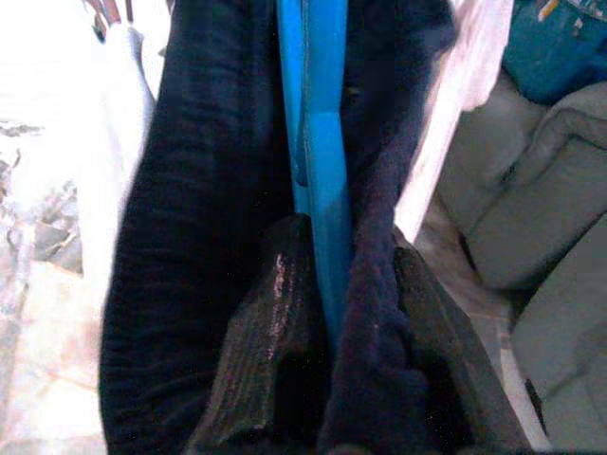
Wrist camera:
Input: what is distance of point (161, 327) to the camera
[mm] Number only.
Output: 92
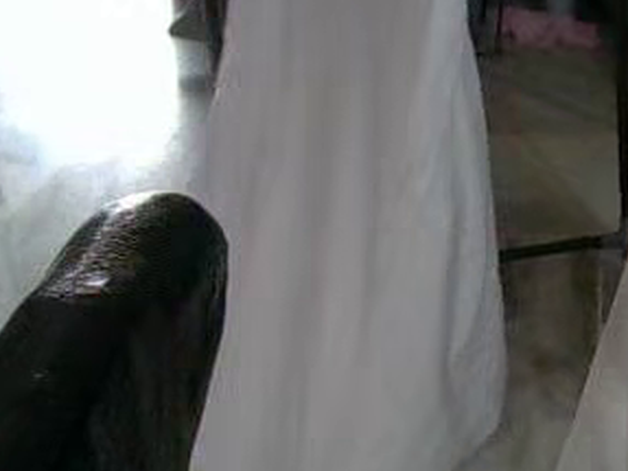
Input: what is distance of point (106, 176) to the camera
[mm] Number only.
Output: 1474
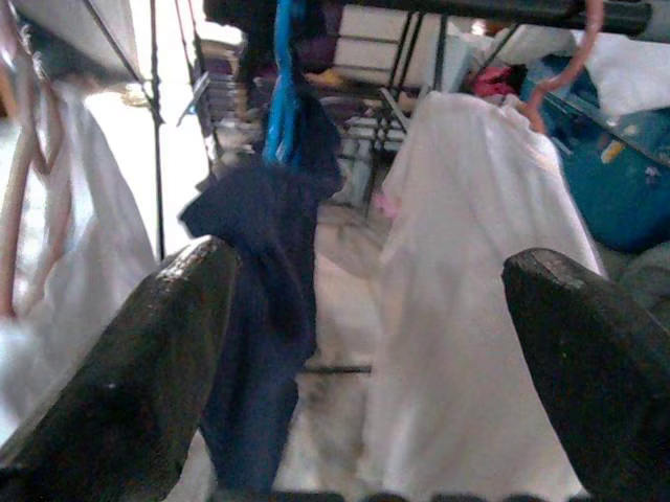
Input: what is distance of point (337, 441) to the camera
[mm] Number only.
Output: 878
